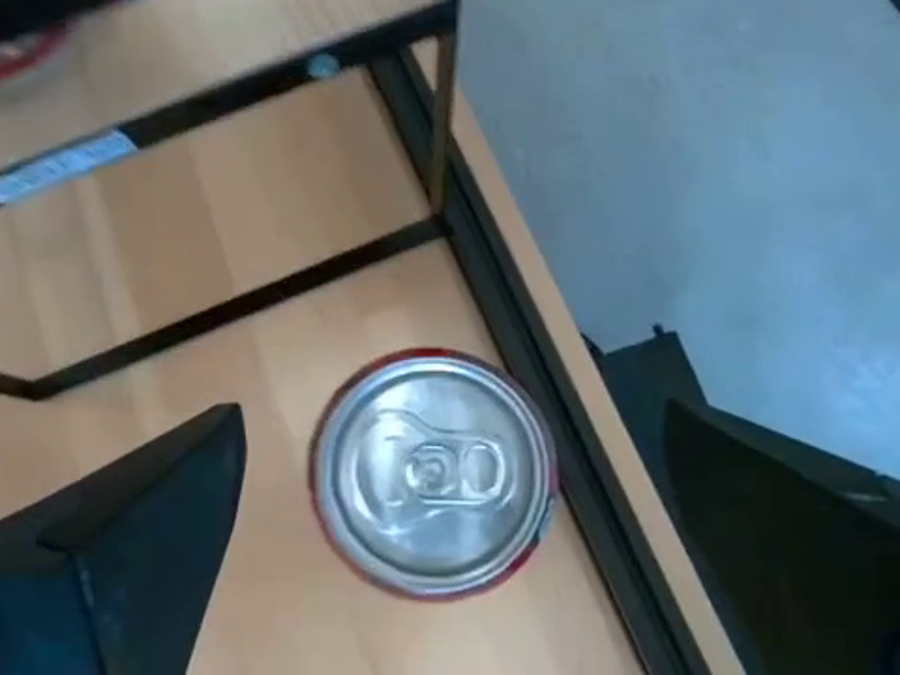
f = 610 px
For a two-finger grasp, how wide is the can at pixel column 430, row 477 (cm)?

5.8 cm

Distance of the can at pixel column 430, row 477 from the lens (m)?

0.142 m

